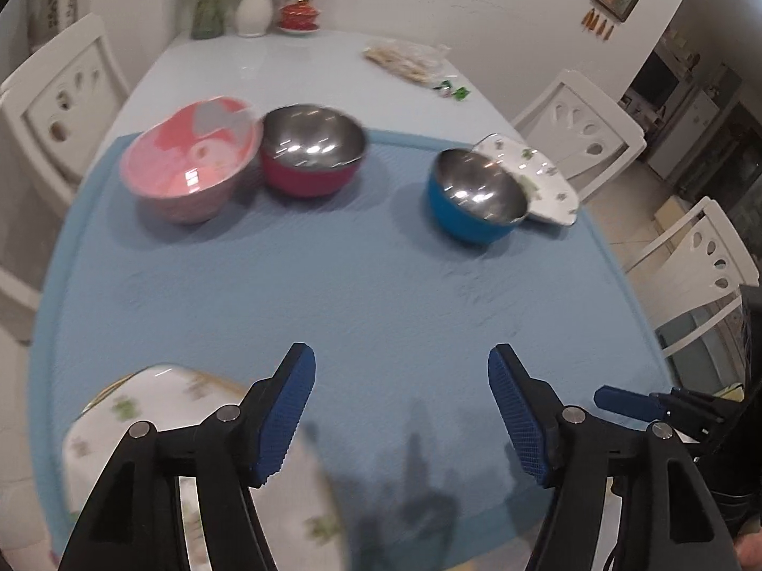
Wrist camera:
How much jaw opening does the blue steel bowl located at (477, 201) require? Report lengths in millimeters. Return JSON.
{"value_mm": 110}
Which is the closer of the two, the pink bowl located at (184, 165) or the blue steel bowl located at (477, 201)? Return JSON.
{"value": "pink bowl"}
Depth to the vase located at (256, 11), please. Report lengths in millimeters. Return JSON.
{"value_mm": 537}
